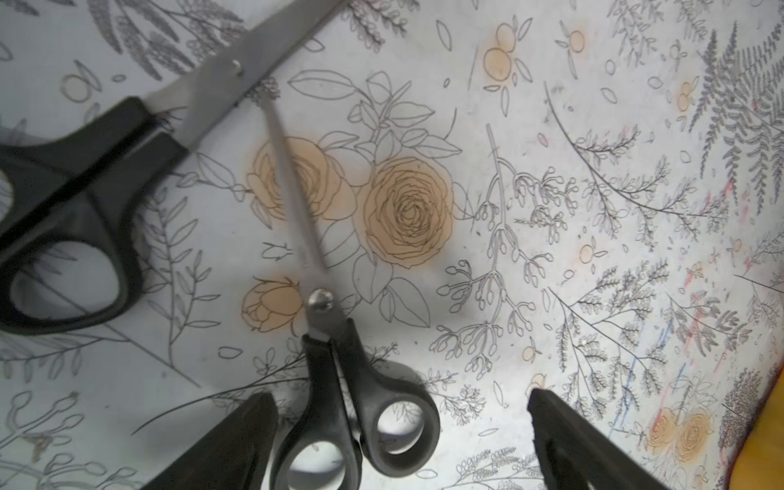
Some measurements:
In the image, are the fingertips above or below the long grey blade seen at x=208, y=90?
Below
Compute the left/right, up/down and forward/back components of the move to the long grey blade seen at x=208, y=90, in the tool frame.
Left 5.2 cm / up 9.0 cm / forward 2.4 cm
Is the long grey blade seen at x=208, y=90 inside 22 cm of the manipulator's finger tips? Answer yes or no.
Yes
